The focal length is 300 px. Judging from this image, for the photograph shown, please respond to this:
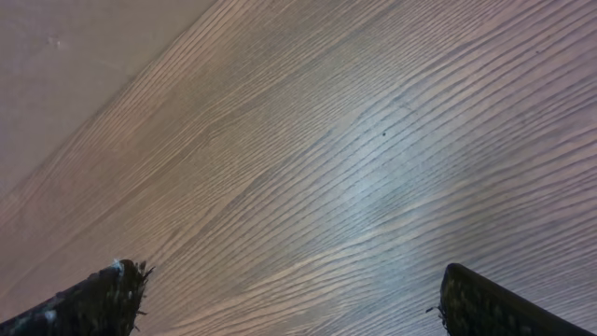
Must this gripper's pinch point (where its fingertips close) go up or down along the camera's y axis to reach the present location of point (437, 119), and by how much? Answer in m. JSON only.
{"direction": "up", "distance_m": 0.085}

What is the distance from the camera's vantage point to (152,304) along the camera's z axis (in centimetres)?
45.4

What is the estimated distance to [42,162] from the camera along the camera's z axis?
569 millimetres

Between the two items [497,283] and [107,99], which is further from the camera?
[107,99]

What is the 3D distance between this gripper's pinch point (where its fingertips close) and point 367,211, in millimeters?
260

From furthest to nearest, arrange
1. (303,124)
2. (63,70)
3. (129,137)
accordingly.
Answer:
(129,137) → (63,70) → (303,124)

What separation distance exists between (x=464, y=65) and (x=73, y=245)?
652 millimetres

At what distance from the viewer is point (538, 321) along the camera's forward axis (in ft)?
0.200

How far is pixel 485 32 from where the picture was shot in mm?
304

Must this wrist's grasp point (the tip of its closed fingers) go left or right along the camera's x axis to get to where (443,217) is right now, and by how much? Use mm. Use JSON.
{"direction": "right", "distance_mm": 153}

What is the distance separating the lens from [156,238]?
45.6 cm

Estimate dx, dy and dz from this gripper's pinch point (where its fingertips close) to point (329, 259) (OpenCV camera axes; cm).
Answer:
(4.0, 7.3, 26.0)

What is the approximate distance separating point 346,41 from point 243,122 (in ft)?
0.541

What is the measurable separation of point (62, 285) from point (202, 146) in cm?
38.7

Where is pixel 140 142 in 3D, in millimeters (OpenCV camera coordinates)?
(-246, -39, 477)

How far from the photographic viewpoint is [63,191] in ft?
1.783

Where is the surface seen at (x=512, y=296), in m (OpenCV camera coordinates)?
(0.051, 0.031, 0.071)

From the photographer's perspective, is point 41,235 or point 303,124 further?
point 41,235

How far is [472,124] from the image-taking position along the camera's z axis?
0.305 meters

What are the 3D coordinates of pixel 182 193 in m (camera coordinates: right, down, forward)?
(-0.165, 0.039, 0.440)

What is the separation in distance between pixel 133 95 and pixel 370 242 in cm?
42.6

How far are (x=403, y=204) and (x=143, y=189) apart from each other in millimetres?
382

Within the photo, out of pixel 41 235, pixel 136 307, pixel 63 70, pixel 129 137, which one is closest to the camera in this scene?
pixel 136 307

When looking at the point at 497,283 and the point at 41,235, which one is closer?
the point at 497,283

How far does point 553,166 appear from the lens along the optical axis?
0.279 metres

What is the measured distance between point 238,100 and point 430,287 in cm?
32.2

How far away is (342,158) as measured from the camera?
1.161 ft
